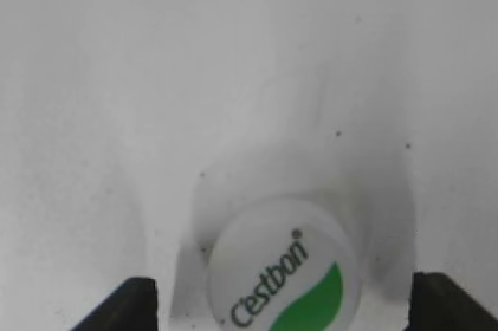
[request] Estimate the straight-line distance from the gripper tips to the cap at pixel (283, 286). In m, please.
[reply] The gap is 0.017 meters.
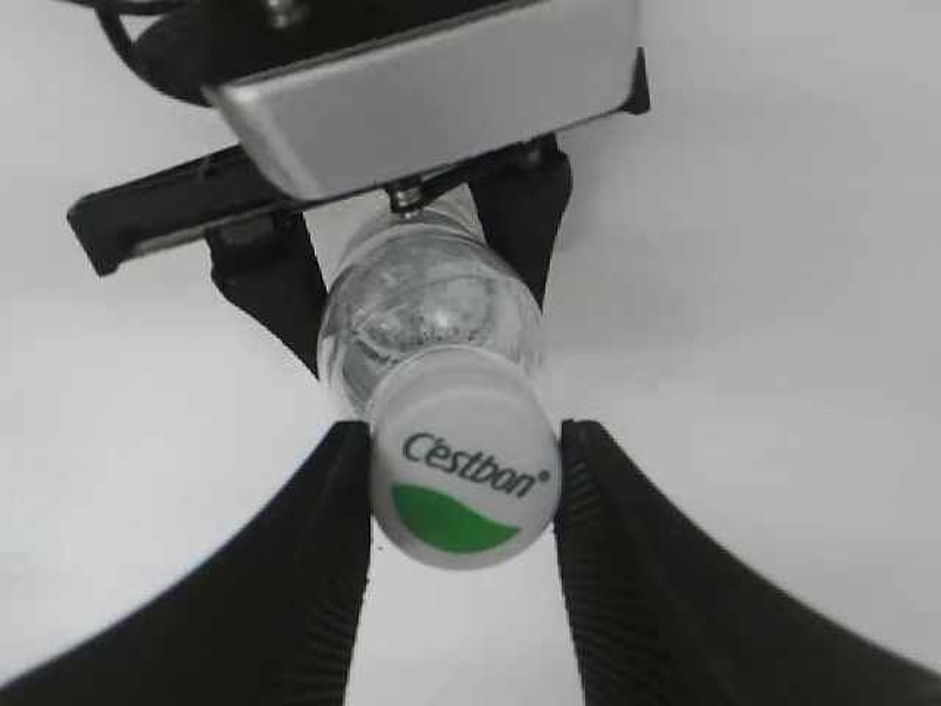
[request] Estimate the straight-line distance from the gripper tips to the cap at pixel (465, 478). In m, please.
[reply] The gap is 0.011 meters.
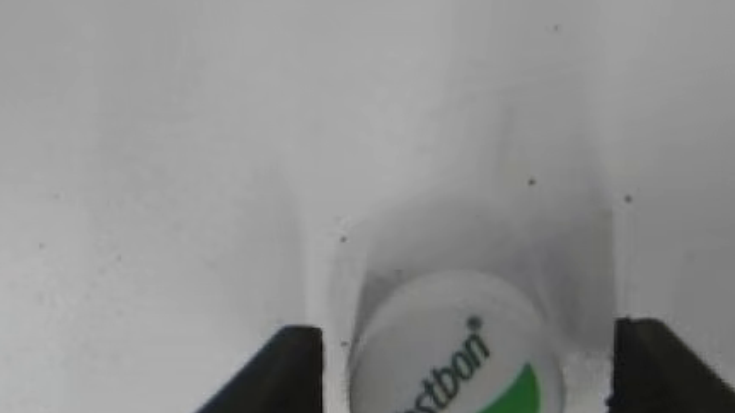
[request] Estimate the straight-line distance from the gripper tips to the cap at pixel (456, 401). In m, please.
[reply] The gap is 0.011 meters.
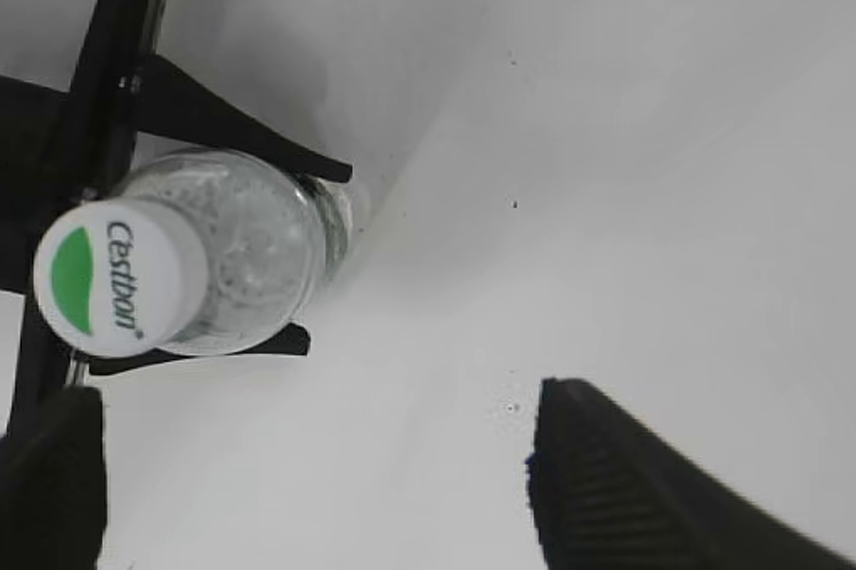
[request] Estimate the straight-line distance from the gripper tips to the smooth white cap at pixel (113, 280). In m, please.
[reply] The gap is 0.060 meters.
